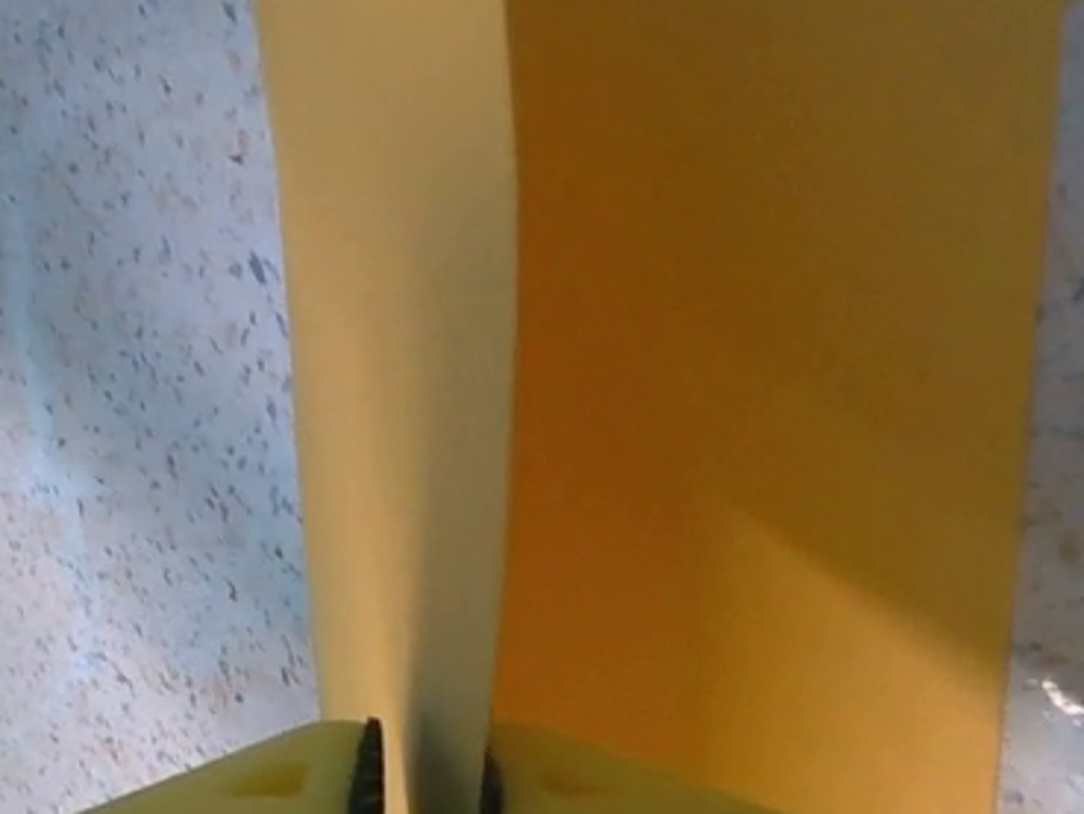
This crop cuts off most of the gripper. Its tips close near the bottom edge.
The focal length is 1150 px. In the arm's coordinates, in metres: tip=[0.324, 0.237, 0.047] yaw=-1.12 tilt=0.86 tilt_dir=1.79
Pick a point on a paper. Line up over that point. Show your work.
Paper: at (665, 60)
Where the gripper would land: (708, 614)
Error right in the picture ≈ -0.008 m
Error up in the picture ≈ 0.055 m
Picture right, in the arm's axes = (cos(yaw), sin(yaw)) = (cos(-1.12), sin(-1.12)) = (0.436, -0.900)
Picture up, in the arm's axes = (-sin(yaw), cos(yaw)) = (0.900, 0.436)
Move = error right · picture right + error up · picture up = -0.008 · (0.436, -0.900) + 0.055 · (0.900, 0.436) = (0.046, 0.031) m
New position = tip + move = (0.324, 0.237) + (0.046, 0.031) = (0.370, 0.268) m
Length of the move = √(0.046² + 0.031²) = 0.055 m
Lined up already (within 0.02 m)? 0.055 ≥ 0.02, so no
